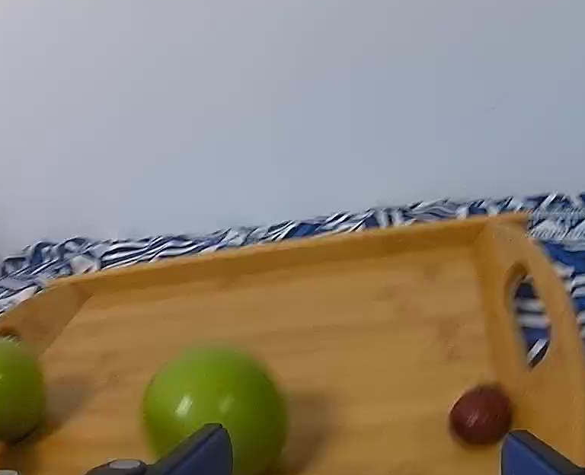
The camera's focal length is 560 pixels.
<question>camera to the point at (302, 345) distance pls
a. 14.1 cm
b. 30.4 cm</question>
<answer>b</answer>
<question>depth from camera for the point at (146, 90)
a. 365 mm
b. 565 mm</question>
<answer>b</answer>
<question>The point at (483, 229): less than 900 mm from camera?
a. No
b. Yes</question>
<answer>b</answer>
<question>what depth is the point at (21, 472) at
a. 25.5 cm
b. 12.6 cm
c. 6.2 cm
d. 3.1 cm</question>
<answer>a</answer>
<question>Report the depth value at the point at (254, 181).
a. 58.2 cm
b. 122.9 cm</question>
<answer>a</answer>
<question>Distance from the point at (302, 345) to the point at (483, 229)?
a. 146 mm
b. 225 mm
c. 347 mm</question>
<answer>a</answer>
